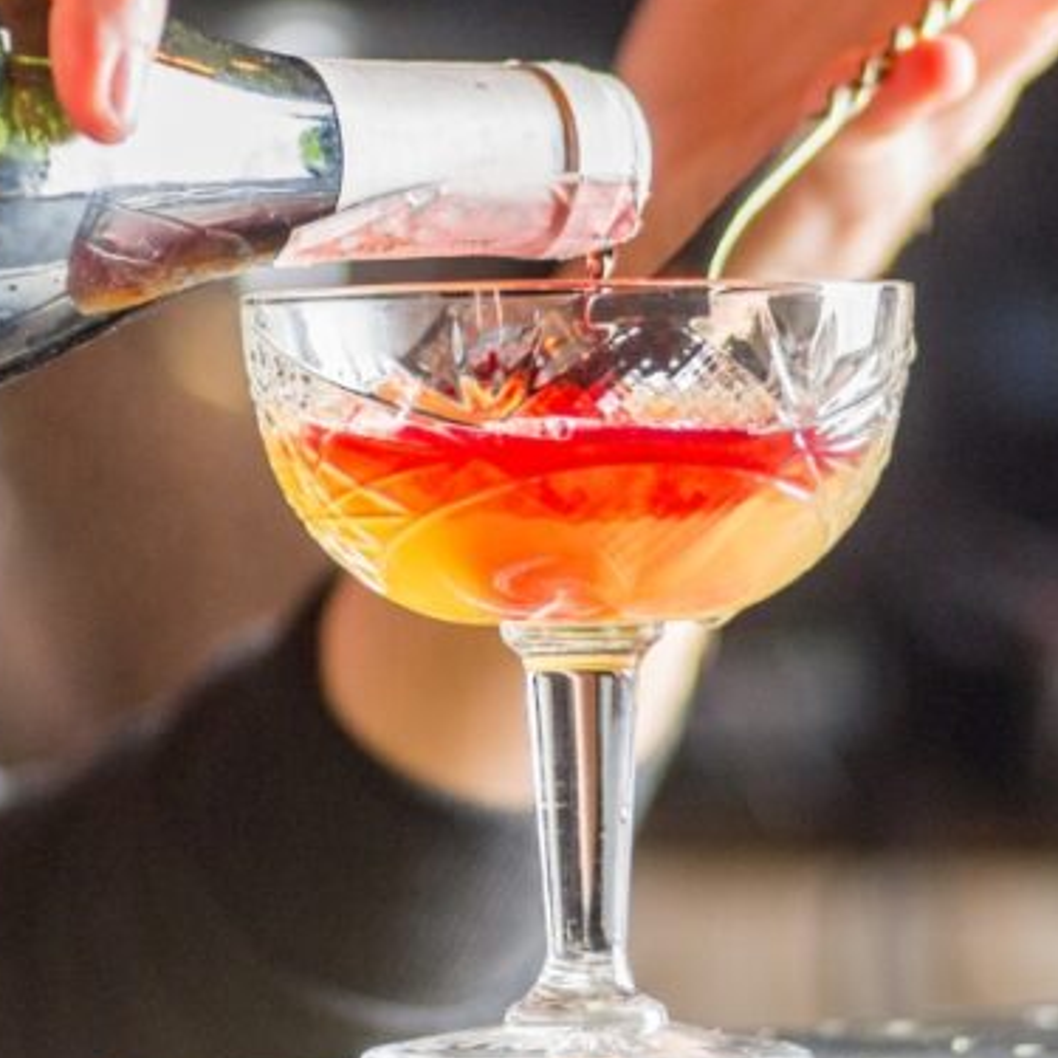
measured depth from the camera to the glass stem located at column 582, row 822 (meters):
0.799
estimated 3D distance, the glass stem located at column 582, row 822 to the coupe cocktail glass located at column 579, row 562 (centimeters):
4.0
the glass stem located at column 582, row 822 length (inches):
2.4
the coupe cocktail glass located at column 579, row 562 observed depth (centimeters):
79.8
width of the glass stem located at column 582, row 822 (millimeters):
15
